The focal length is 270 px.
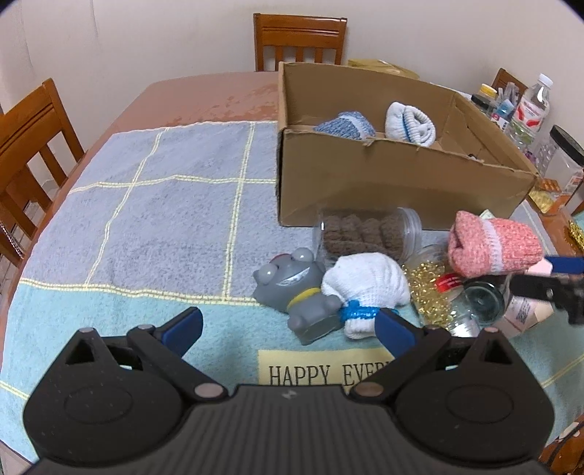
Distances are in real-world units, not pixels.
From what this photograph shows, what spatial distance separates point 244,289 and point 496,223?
226mm

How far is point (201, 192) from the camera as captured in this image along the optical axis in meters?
0.298

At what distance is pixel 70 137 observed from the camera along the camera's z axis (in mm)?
515

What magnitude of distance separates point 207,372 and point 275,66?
47.13 inches

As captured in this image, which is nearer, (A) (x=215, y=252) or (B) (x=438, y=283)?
(B) (x=438, y=283)

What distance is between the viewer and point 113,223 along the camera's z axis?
0.263 meters

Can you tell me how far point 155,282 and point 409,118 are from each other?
1.244 ft

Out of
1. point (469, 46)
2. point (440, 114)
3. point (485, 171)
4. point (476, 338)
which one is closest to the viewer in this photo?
point (476, 338)

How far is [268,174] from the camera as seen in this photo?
32.3 cm

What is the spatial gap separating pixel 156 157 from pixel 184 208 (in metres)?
0.126

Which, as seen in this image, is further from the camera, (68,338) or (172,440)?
(68,338)

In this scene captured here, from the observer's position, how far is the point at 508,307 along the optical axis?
0.182m

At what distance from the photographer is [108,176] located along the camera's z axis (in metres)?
0.315

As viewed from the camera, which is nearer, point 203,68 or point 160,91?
point 160,91

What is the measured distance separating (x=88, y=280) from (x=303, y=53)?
117.3cm

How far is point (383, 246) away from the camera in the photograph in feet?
0.742

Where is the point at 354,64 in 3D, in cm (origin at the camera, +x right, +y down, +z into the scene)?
(13.7, -37.9, 46.6)

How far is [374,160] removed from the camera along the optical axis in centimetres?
20.0

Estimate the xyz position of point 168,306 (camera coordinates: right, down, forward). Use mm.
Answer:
(-102, 51, 211)

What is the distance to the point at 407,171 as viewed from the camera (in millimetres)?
206

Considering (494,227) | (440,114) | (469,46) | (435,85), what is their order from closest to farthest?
1. (494,227)
2. (435,85)
3. (440,114)
4. (469,46)

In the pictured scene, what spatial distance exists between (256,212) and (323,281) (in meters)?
0.123

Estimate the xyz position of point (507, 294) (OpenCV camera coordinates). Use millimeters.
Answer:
(197, 44, 184)
